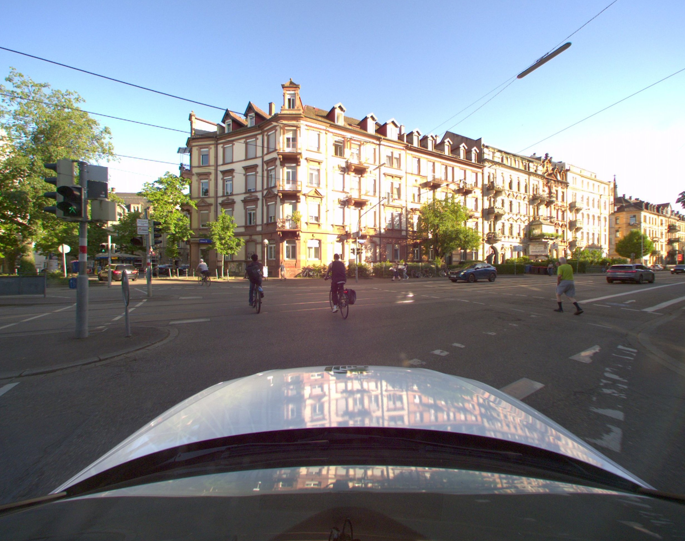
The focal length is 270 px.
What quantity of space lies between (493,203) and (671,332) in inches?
1536

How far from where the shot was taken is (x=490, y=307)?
30.5ft

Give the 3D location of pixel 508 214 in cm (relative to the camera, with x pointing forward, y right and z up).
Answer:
(4254, 2649, 887)

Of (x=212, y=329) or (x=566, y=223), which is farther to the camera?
(x=566, y=223)

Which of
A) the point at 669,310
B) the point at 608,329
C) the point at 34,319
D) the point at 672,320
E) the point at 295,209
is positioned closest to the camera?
the point at 608,329

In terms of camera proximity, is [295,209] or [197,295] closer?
[197,295]

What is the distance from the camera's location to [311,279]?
2409 centimetres

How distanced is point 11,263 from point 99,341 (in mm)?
50071

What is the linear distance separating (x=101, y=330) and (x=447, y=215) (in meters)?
28.6

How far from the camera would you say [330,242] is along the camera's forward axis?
1107 inches

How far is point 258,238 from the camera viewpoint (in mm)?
28594

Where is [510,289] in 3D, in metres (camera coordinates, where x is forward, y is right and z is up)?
(16.20, 10.09, -1.10)

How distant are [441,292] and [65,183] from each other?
1382 cm

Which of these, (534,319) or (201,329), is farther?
(534,319)

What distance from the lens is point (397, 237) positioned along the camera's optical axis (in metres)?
31.9

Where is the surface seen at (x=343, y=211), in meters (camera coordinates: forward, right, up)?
(28.89, 0.14, 6.26)

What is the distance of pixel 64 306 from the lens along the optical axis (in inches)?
364

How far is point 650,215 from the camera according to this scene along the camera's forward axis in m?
71.8

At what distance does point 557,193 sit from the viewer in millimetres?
48708

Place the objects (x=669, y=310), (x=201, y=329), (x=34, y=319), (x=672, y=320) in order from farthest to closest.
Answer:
(x=669, y=310), (x=672, y=320), (x=34, y=319), (x=201, y=329)

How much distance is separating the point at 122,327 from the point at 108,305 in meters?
4.94

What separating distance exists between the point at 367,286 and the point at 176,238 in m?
21.5

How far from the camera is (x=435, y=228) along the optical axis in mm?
29296
